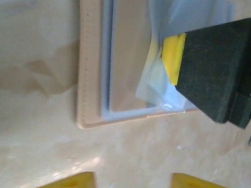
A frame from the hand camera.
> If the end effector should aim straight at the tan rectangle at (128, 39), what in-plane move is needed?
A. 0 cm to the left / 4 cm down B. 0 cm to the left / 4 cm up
B.
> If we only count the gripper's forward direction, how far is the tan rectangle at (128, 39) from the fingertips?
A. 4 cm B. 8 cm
B.
